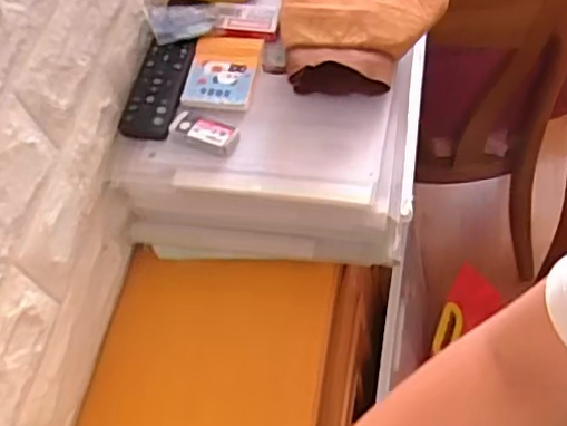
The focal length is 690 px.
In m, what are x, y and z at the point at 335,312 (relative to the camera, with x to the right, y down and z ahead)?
(0.062, 0.113, 0.795)

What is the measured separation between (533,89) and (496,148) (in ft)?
0.58

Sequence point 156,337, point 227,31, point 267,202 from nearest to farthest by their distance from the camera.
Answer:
1. point 267,202
2. point 227,31
3. point 156,337

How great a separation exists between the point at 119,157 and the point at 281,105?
0.15 meters

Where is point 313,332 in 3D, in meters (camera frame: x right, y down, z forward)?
(0.037, 0.136, 0.802)

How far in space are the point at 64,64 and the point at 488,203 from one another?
127.2cm

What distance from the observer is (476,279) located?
1.18 metres

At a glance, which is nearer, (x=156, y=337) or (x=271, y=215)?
(x=271, y=215)

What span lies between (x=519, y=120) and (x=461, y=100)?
15.7 centimetres

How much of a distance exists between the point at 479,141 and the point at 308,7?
63.5cm

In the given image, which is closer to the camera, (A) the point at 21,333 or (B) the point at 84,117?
(A) the point at 21,333

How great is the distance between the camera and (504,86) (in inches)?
41.99

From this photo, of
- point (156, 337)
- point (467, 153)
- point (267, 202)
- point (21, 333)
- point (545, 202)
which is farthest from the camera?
point (545, 202)

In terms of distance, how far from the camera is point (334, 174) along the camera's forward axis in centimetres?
60.2

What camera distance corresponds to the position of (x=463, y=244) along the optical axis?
1694mm

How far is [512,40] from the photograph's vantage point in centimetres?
93.8

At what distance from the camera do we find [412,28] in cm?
65.3

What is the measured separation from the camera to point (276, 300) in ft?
2.55

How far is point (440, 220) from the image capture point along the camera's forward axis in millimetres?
1660

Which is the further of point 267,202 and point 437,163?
point 437,163

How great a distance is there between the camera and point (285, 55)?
653 millimetres

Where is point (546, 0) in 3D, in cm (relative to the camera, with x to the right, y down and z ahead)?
(34.4, -27.9, 86.0)

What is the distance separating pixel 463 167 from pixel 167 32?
74.0 cm
